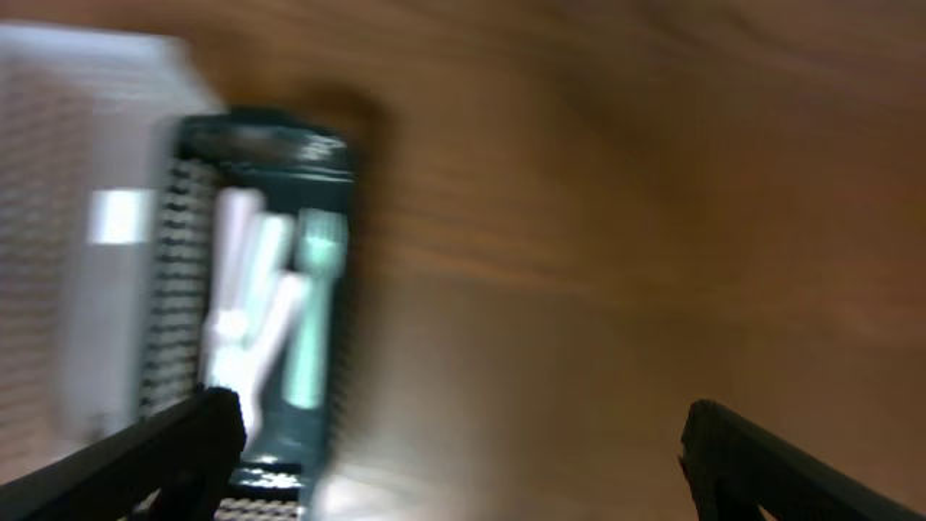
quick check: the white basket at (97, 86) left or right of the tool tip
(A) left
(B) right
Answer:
(A)
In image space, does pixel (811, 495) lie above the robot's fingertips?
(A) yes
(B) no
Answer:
(B)
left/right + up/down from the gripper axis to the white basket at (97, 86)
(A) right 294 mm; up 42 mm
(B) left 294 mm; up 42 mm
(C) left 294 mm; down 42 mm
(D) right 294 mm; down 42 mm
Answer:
(B)
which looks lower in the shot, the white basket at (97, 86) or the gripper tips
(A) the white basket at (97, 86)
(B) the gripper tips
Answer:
(B)
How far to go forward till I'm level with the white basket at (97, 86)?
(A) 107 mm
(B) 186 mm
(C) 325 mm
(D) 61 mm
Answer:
(C)
